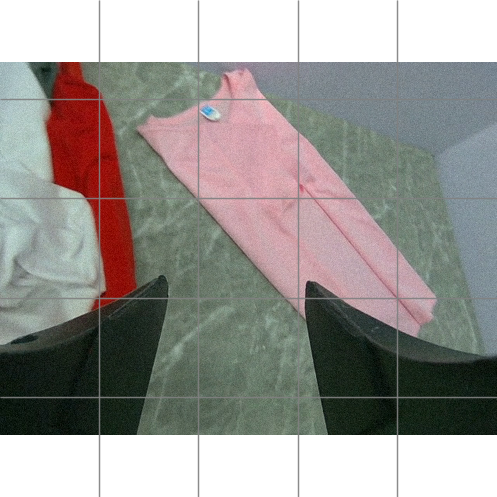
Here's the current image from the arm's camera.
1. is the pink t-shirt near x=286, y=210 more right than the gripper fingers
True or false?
True.
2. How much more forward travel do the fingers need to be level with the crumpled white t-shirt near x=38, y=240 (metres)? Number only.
0.086
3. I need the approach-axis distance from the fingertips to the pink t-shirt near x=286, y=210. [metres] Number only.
0.292
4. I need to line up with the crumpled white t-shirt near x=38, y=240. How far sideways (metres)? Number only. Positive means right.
-0.173
